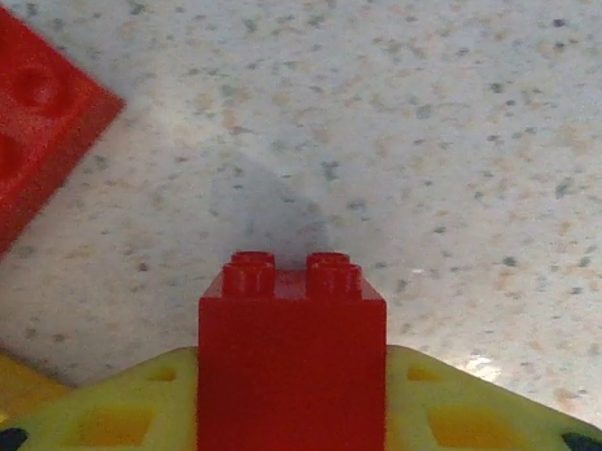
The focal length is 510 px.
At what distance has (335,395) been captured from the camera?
0.085m

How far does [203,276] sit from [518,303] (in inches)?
2.88

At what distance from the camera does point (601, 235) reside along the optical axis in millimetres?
120

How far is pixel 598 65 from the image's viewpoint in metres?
0.117

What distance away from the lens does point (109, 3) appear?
11.1 cm

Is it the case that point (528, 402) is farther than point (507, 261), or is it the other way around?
point (507, 261)

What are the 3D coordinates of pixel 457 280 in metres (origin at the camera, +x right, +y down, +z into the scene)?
(0.036, 0.013, 0.119)

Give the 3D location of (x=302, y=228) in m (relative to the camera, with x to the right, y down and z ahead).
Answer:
(0.000, 0.001, 0.116)

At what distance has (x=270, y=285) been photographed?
0.090m

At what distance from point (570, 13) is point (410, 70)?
0.040 metres

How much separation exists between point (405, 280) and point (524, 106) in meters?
0.049

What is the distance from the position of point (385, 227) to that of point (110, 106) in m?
0.067

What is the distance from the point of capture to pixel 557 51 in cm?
11.6

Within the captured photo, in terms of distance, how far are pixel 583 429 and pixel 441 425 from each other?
1.7cm

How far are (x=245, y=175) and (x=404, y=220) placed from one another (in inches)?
1.49

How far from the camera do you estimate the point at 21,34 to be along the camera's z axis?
9.2cm

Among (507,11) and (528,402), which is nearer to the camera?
(528,402)

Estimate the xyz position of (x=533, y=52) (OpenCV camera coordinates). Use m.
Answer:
(0.054, -0.040, 0.116)

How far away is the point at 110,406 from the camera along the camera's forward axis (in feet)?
0.232

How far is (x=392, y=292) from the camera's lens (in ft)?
0.388
